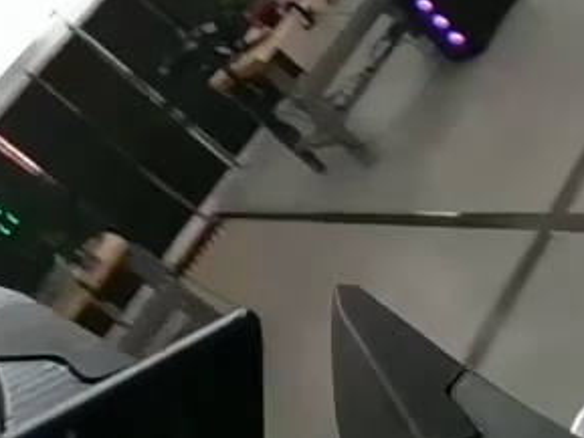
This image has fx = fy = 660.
**How far back from the lens is the surface at (1,192)? Measure in m.**
3.82 m.

**Find the distance between the surface at (479,319) and the camera. Measure in m.**
2.08 m.

**Quick check: how far is the surface at (492,41) from the surface at (356,221)? Measure in m.**
1.22 m.

